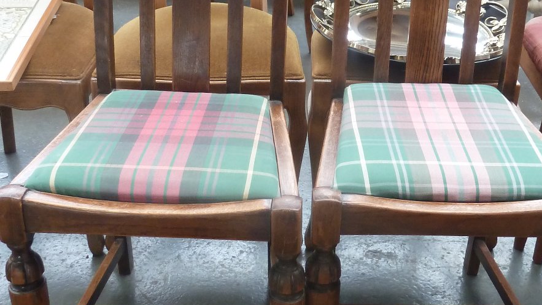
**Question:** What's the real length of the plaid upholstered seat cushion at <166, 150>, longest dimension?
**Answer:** About 0.39 m.

